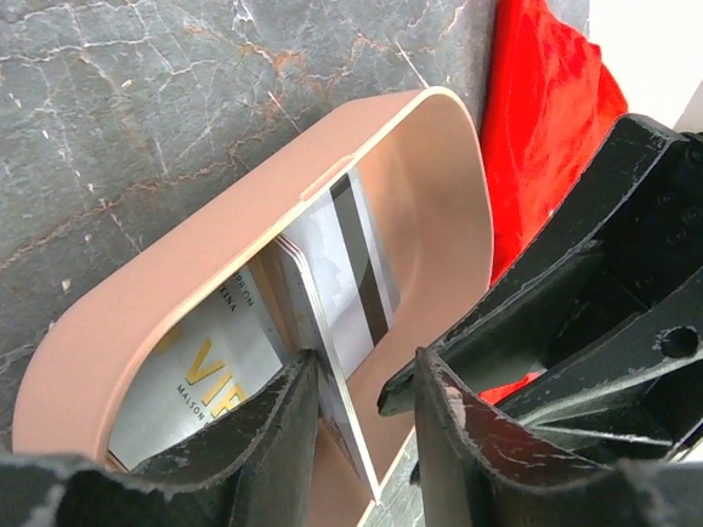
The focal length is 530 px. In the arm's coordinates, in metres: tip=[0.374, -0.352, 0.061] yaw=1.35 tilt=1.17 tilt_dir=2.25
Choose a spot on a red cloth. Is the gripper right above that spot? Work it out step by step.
Red cloth: pixel (556, 103)
Going straight down, the gripper lands at: (243, 343)
Offset right in the picture ≈ 0.282 m
Offset up in the picture ≈ 0.138 m
Picture right, in the arm's axes = (cos(yaw), sin(yaw)) = (cos(1.35), sin(1.35)) = (0.219, 0.976)
Picture up, in the arm's axes = (-sin(yaw), cos(yaw)) = (-0.976, 0.219)
Move = offset right × picture right + offset up × picture up = 0.282 × (0.219, 0.976) + 0.138 × (-0.976, 0.219) = (-0.073, 0.305) m
New position = tip + move = (0.374, -0.352) + (-0.073, 0.305) = (0.301, -0.047) m
Distance to move = √((-0.073)² + 0.305²) = 0.314 m
Lined up (within 0.02 m)? 0.314 ≥ 0.02, so no
